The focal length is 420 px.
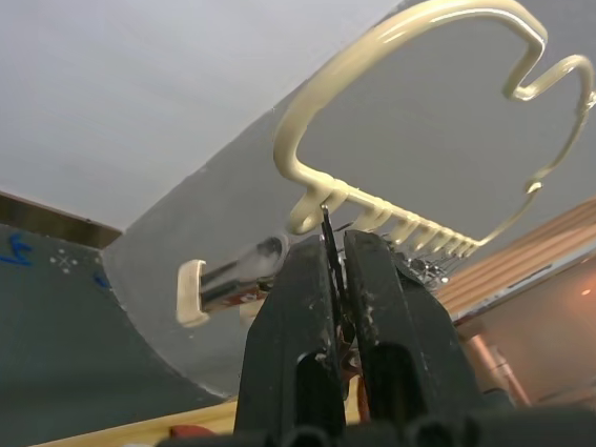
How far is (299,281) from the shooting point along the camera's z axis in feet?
0.255

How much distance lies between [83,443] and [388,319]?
0.990ft

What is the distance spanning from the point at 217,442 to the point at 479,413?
3.3cm

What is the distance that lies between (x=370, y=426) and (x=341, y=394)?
1.1cm

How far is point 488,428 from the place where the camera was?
0.048 m

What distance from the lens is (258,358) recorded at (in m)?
0.066

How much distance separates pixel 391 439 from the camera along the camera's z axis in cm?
5.0

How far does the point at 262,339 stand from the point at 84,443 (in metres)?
0.288

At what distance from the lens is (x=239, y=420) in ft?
0.208

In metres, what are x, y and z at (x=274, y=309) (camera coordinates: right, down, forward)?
(-0.004, 0.015, 0.072)

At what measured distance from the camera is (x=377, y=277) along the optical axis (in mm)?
74

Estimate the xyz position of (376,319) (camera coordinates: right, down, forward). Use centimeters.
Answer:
(1.3, 1.5, 6.6)

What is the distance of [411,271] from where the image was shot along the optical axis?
81mm

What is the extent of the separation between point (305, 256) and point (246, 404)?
3.2cm

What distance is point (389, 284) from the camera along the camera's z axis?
2.84 inches

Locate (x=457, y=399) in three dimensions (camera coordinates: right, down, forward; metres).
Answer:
(0.023, 0.025, 0.059)

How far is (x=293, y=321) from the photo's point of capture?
0.224ft
